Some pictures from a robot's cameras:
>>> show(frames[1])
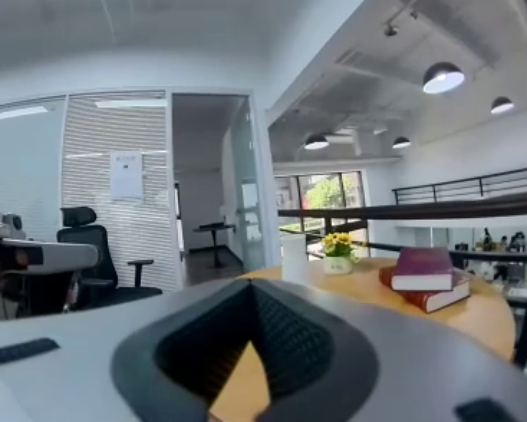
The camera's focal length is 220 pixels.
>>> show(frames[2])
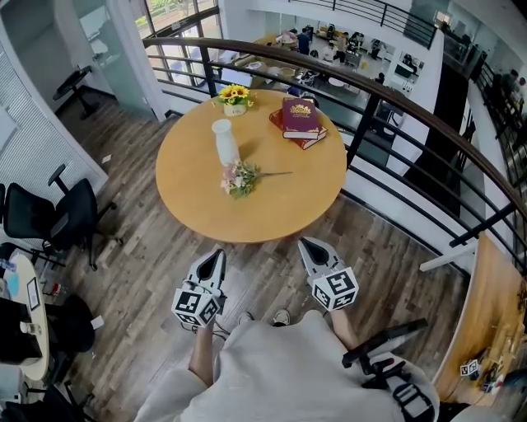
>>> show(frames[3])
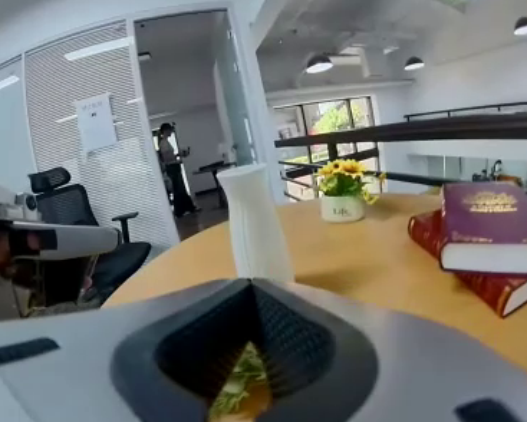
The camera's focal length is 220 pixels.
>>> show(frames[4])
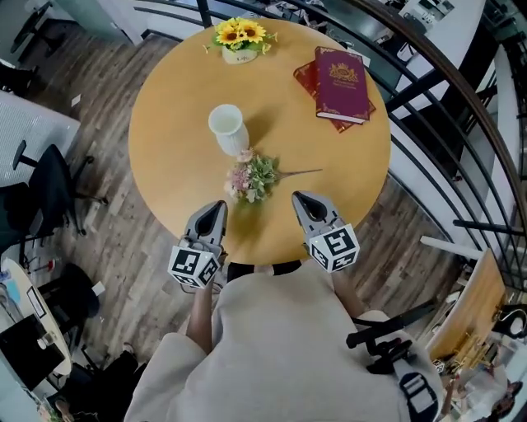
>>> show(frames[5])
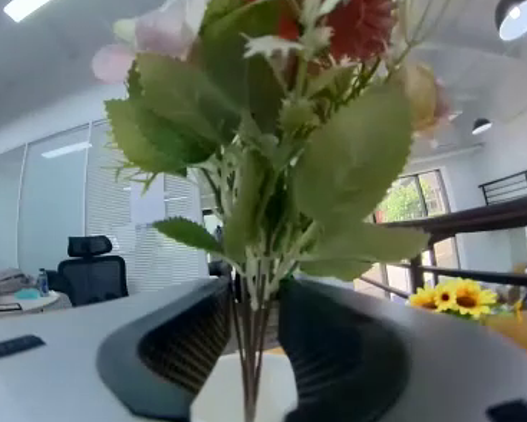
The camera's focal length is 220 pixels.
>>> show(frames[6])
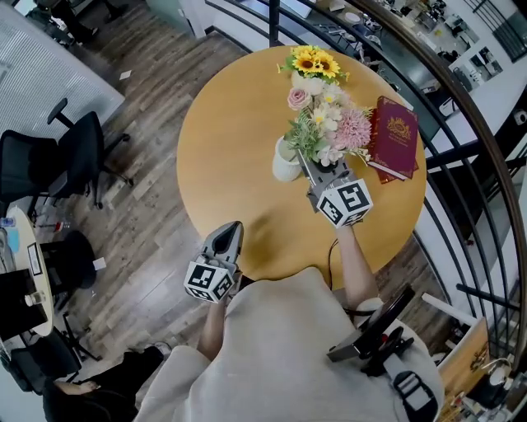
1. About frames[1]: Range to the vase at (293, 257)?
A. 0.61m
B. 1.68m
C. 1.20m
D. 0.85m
A. 0.61m
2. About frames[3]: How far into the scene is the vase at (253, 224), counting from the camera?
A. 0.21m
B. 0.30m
B. 0.30m
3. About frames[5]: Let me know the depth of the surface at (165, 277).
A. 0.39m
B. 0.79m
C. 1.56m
C. 1.56m
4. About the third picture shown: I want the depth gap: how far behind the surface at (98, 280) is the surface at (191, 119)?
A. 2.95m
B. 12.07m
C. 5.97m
A. 2.95m
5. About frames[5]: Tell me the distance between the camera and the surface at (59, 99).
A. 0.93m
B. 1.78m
B. 1.78m
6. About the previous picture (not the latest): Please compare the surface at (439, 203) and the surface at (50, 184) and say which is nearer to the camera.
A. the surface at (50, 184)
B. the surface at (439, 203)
A. the surface at (50, 184)
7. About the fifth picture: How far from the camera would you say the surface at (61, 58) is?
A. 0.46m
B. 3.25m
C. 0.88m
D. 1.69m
D. 1.69m
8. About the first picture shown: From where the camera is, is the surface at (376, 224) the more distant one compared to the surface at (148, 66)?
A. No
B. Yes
B. Yes
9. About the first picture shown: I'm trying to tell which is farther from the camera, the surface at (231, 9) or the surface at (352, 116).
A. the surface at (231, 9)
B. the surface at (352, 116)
B. the surface at (352, 116)
